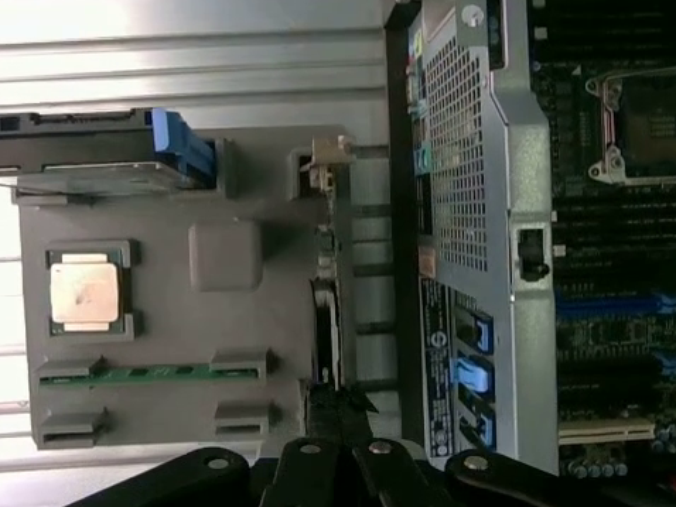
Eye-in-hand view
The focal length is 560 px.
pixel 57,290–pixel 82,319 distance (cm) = 2.4
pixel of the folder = Can't see any folder.
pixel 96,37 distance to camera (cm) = 35.6
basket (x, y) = Not in frame.
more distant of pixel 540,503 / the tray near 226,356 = tray near 226,356
